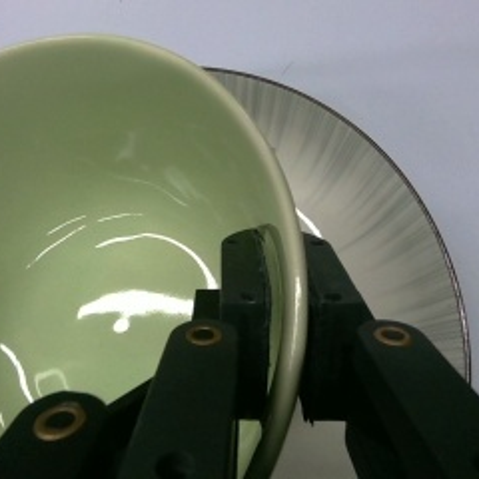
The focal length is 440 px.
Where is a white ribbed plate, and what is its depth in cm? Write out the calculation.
Location: (372, 222)
Edge pixels: (265, 78), (468, 350)
Size in the image = sqrt((468 - 265)^2 + (350 - 78)^2) = 339 px
Physical size ≈ 9.7 cm
Distance = focal length * physical size / size in the image = 440 * 9.7 / 339 = 12.6 cm
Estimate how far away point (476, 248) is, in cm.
13.9
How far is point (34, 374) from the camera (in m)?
0.138
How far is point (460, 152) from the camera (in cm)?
15.1
